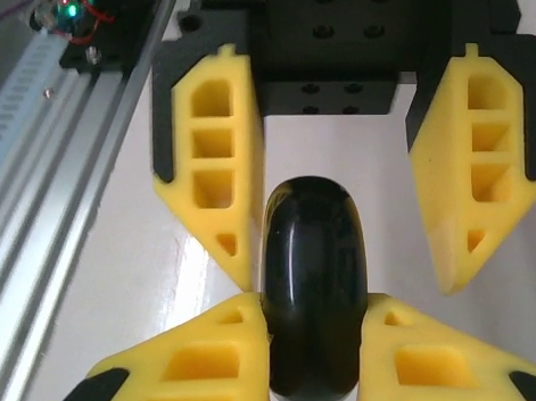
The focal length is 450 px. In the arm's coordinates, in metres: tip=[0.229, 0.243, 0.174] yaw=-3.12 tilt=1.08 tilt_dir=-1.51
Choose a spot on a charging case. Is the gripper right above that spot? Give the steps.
Charging case: at (313, 231)
Spot straight below the gripper: (317, 321)
Gap right in the image ≈ 0.000 m
Gap up in the image ≈ 0.011 m
Image right, in the arm's axes = (cos(yaw), sin(yaw)) = (cos(-3.12), sin(-3.12)) = (-1.000, -0.022)
Image up, in the arm's axes = (-sin(yaw), cos(yaw)) = (0.022, -1.000)
Move = gap right × image right + gap up × image up = 0.000 × (-1.000, -0.022) + 0.011 × (0.022, -1.000) = (0.000, -0.011) m
New position = tip + move = (0.229, 0.243) + (0.000, -0.011) = (0.229, 0.232) m
Distance to move = √(0.000² + (-0.011)²) = 0.011 m
Lined up (within 0.02 m)? 0.011 < 0.02, so yes
